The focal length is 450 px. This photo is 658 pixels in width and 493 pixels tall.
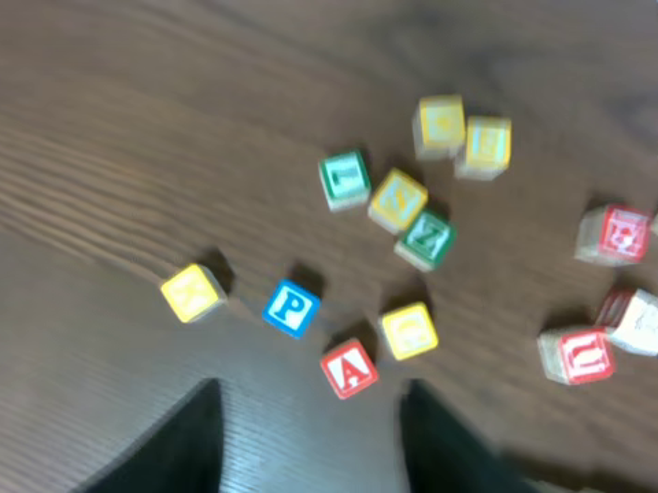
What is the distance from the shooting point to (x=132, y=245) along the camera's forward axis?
0.338m

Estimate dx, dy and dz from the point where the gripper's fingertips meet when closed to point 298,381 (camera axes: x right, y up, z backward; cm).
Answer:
(-1.8, -6.5, -23.0)

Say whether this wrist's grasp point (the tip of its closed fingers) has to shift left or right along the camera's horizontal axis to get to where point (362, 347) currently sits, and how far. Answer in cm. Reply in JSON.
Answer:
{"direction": "right", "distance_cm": 3.0}

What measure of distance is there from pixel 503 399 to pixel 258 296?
193 millimetres

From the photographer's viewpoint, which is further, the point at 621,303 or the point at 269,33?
the point at 269,33

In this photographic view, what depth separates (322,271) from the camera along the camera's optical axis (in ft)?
1.102

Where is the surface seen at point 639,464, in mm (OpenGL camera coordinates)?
(217, -153, -319)

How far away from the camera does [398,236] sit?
339mm

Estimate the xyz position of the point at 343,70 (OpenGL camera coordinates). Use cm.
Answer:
(1.1, 14.1, -35.8)

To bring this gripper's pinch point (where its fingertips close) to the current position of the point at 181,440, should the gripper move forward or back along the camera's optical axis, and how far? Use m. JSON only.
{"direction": "back", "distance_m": 0.030}

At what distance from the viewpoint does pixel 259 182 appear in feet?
1.132

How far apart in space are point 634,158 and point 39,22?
1.624 feet

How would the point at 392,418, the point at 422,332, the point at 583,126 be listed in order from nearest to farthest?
the point at 422,332
the point at 392,418
the point at 583,126

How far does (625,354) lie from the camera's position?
32.9 centimetres

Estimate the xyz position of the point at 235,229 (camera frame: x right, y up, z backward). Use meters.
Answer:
(-0.072, 0.013, -0.340)

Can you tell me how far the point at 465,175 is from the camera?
34.6 cm

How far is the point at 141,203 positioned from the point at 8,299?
0.415 feet

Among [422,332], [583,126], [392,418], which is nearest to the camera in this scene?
[422,332]

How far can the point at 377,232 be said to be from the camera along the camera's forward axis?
34.0 centimetres

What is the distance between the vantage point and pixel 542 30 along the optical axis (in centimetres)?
36.3

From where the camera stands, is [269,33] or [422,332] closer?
[422,332]

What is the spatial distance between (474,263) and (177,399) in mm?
242

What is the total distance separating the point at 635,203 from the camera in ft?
1.127

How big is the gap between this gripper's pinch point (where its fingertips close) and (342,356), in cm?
20.7

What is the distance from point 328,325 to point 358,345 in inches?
1.51

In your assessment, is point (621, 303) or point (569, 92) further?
point (569, 92)

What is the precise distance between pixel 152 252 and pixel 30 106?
0.539ft
